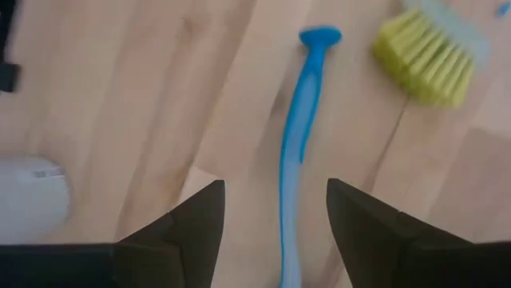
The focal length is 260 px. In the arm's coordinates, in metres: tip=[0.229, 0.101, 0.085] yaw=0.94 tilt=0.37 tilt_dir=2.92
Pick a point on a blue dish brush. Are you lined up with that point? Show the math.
Blue dish brush: pixel (295, 173)
Where the gripper would land: (284, 168)
Error right in the picture ≈ 0.008 m
Error up in the picture ≈ -0.003 m
Picture right, in the arm's axes = (cos(yaw), sin(yaw)) = (cos(0.94), sin(0.94)) = (0.590, 0.808)
Picture up, in the arm's axes = (-sin(yaw), cos(yaw)) = (-0.808, 0.590)
Move = error right * picture right + error up * picture up = 0.008 * (0.590, 0.808) + (-0.003) * (-0.808, 0.590) = (0.007, 0.005) m
New position = tip + move = (0.229, 0.101) + (0.007, 0.005) = (0.236, 0.106) m
Distance to move = sqrt(0.007^2 + 0.005^2) = 0.009 m
Lined up (within 0.02 m)? 0.009 < 0.02, so yes
